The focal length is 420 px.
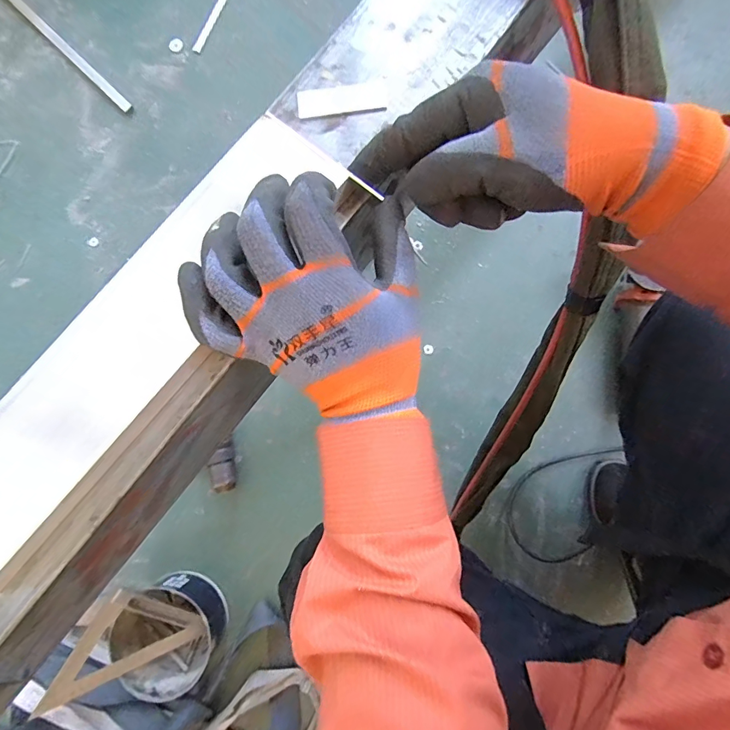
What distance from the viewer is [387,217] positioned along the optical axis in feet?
0.82

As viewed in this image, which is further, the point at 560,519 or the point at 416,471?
the point at 560,519

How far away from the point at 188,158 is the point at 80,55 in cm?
35.8

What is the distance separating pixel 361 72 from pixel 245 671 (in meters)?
0.82

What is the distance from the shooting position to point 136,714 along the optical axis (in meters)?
0.69

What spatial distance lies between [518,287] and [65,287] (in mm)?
888

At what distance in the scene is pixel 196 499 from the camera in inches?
30.32

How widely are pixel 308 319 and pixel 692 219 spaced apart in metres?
0.20

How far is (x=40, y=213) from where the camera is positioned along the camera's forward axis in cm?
86.5

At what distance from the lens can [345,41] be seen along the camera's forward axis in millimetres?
297

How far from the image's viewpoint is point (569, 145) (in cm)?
19.7

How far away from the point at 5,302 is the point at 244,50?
73.3 centimetres

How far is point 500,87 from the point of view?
20.6 centimetres

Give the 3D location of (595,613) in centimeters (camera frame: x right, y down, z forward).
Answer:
(36.8, 39.6, 66.5)

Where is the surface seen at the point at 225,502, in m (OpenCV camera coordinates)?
(-0.265, 0.261, 0.789)

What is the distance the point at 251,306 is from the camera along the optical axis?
0.736 feet

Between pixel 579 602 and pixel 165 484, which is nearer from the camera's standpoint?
pixel 165 484

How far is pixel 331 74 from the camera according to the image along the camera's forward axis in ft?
0.95

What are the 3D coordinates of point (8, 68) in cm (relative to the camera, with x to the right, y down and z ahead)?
(-79.2, -65.9, 92.6)

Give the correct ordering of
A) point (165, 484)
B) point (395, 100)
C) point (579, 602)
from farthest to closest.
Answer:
point (579, 602)
point (165, 484)
point (395, 100)

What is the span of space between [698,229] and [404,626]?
253mm

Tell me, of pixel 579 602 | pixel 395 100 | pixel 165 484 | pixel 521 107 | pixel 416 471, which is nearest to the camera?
pixel 521 107

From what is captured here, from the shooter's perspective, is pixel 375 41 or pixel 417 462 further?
pixel 375 41
